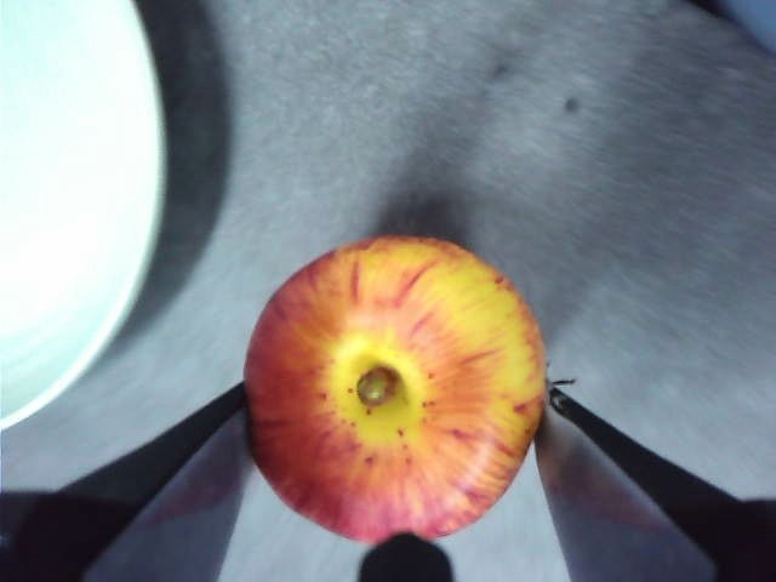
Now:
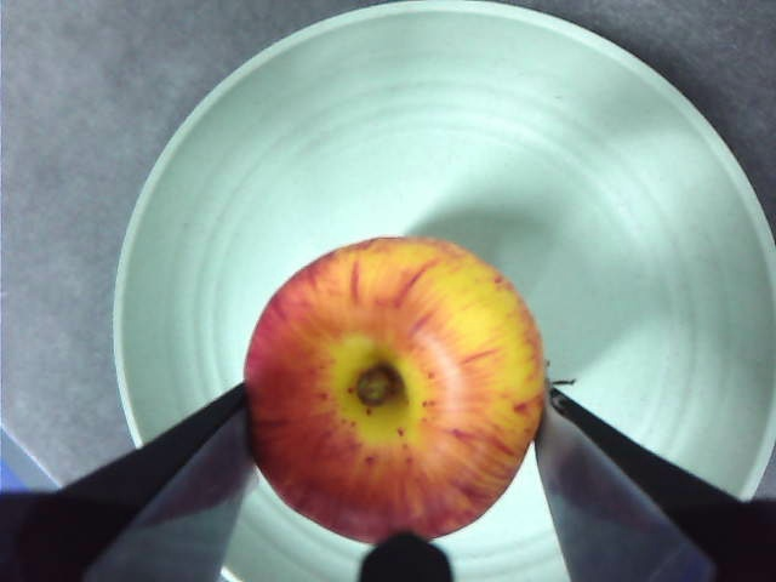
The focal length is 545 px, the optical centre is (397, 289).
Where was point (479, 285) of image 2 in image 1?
moved
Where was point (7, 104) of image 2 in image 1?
out of view
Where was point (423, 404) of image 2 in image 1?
moved
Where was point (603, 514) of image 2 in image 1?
on the gripper
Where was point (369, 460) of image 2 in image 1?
moved
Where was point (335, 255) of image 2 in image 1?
moved
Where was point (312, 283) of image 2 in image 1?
moved
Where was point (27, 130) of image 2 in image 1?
out of view
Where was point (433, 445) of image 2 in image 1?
moved
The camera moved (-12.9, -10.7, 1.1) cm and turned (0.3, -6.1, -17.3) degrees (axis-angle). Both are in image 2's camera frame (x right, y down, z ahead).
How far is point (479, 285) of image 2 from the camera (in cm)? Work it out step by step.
Match in image 1: it moved, so can't triangulate
Depth by eye ≈ 11.4 cm
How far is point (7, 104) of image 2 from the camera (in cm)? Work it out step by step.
Match in image 1: out of view, so can't triangulate
Depth by eye ≈ 20.3 cm
